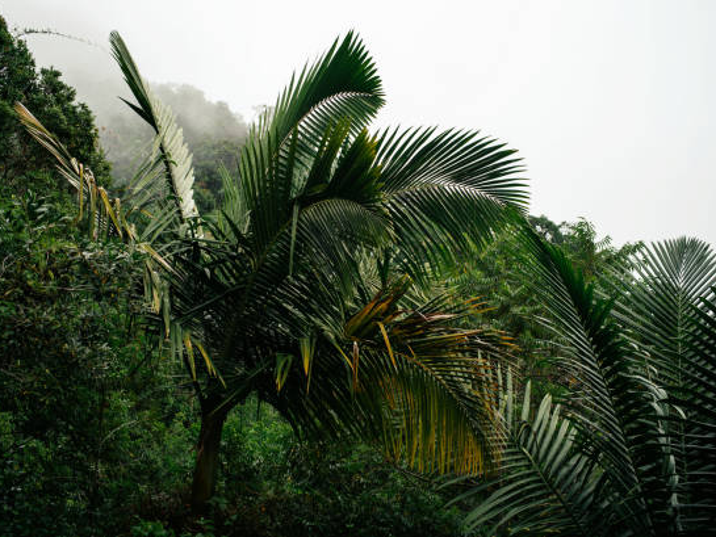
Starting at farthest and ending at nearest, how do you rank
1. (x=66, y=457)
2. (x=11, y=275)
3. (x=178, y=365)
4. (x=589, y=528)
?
(x=178, y=365) > (x=66, y=457) > (x=11, y=275) > (x=589, y=528)

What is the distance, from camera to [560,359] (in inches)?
95.2

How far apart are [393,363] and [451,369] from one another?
0.39 meters

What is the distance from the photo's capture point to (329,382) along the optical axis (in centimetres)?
276

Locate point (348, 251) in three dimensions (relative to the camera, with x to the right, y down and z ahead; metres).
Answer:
(-0.05, -0.10, 2.75)

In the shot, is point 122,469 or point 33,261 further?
point 122,469

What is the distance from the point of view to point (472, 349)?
2.69m

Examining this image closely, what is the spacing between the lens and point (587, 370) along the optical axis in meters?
2.43

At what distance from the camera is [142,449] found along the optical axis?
496 centimetres

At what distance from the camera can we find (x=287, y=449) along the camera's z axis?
5.22 metres

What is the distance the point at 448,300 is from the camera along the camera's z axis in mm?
3507

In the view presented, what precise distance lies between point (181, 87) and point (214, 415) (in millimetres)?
67441

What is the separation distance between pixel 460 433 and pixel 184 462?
350 centimetres

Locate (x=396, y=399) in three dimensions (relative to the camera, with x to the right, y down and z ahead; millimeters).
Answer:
(223, 766, 2734)

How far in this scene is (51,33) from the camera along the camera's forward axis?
4077mm

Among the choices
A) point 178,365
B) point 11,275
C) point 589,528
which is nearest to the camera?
point 589,528

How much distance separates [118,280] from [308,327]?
1.10 metres

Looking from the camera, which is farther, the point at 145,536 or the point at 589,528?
the point at 145,536

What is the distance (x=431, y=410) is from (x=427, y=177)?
142 centimetres

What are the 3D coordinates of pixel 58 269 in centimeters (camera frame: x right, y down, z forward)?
(-170, 1, 268)

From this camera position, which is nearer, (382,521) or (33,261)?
(33,261)

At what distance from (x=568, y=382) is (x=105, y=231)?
5.36 meters

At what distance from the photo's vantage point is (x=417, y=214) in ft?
9.71
